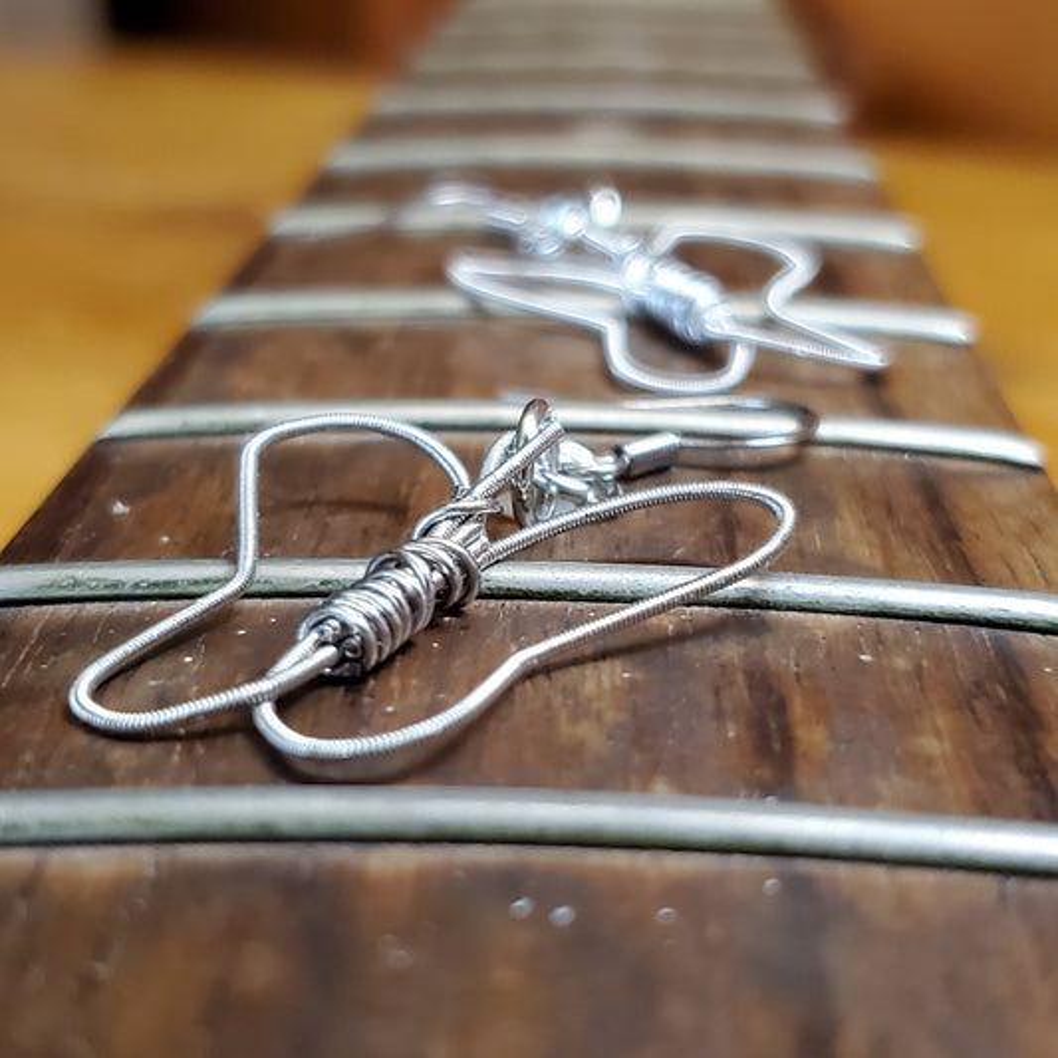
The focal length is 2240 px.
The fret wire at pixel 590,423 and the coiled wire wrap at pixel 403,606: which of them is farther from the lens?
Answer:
I'd go with the fret wire.
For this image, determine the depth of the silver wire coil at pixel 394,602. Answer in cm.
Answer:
I'd estimate 9.8 cm.
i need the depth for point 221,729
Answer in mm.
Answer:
96 mm, roughly.
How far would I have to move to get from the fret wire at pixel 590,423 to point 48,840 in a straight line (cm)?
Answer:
Best guess: 4.9 cm.
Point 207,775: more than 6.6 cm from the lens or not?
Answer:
yes
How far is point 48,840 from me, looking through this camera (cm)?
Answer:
It's 9.2 cm away.
